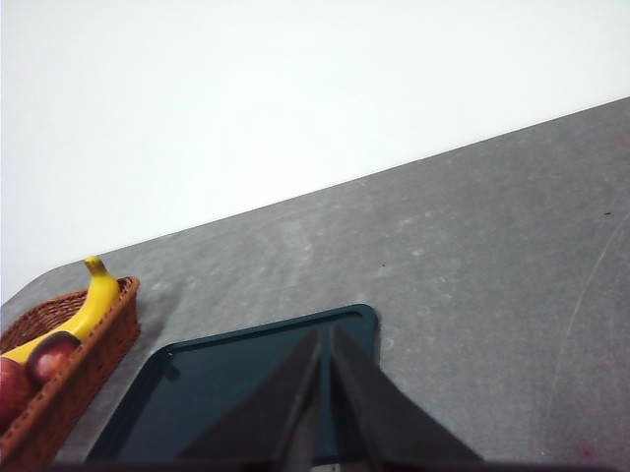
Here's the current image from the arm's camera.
Which is further into the scene, point 531,405 or the dark tray seen at 212,384? The dark tray seen at 212,384
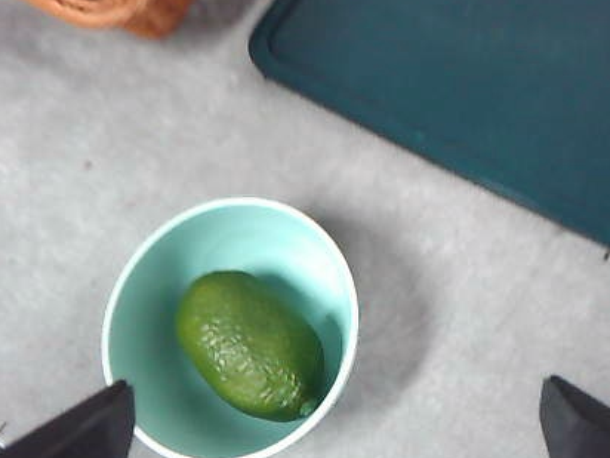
Which is further into the scene, the bowl seen at 150,277 or point 54,263? Point 54,263
